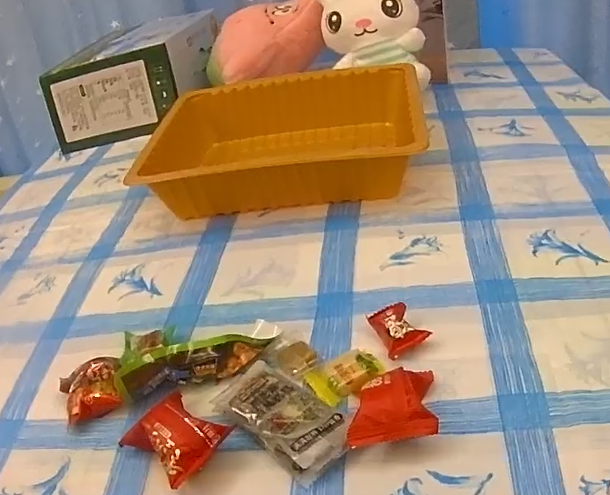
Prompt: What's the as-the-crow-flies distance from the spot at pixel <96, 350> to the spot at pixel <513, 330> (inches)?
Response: 12 in

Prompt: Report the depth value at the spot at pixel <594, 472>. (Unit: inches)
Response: 10 in

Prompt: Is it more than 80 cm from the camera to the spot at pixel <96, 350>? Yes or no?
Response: No

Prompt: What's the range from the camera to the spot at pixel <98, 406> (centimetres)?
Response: 36 cm

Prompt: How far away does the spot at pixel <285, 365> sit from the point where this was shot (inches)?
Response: 14 in

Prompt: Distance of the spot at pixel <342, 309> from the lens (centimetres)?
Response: 41 cm

